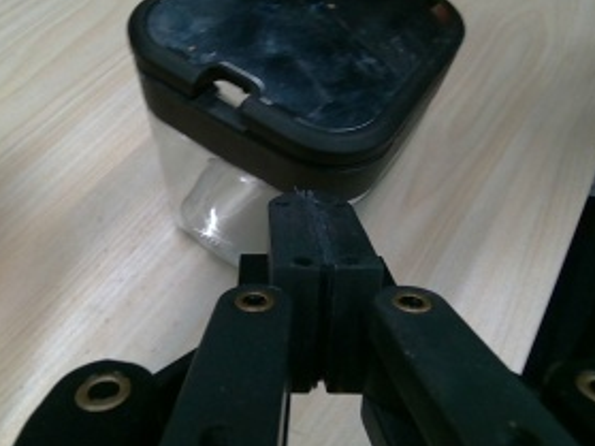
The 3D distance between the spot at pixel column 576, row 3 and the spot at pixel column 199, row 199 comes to 28 cm.
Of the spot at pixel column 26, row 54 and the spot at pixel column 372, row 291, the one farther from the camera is the spot at pixel column 26, row 54.
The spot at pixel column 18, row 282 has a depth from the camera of 17 cm.
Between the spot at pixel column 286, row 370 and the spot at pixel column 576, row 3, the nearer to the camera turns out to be the spot at pixel column 286, row 370.
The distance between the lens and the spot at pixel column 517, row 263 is 20 cm.
